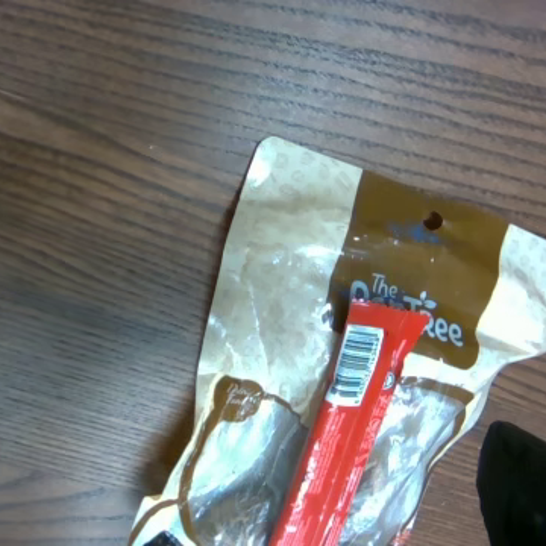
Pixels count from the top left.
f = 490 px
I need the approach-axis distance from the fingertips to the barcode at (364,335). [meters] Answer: roughly 0.090 meters
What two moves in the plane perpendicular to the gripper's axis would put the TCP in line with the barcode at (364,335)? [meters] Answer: right by 0.059 meters / down by 0.032 meters
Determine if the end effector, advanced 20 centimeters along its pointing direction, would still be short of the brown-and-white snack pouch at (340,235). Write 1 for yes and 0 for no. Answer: 0
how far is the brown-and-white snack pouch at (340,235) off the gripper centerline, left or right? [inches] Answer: right by 2.0 inches
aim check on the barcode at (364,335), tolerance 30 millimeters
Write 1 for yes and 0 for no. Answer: 0
